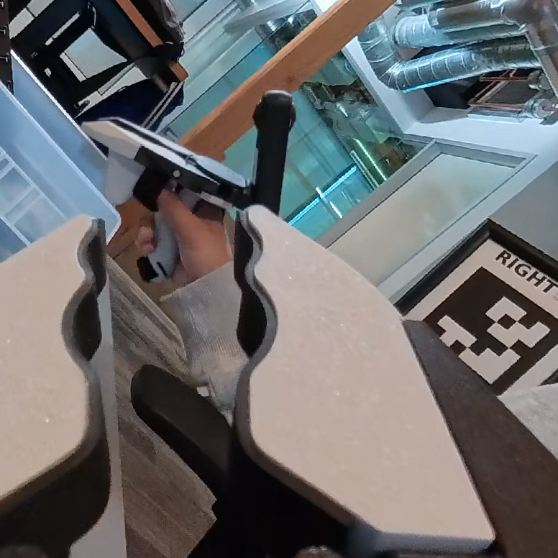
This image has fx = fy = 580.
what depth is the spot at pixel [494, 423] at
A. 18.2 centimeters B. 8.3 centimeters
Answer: B. 8.3 centimeters
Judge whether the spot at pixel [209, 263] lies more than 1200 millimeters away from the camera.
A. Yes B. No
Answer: B. No
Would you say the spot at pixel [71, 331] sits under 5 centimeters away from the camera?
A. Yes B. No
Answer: B. No
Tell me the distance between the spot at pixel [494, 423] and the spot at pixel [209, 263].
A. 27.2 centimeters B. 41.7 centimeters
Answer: B. 41.7 centimeters
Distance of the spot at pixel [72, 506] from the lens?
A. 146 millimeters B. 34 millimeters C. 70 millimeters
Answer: C. 70 millimeters
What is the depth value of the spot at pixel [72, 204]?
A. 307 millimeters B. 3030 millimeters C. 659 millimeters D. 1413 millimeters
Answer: A. 307 millimeters
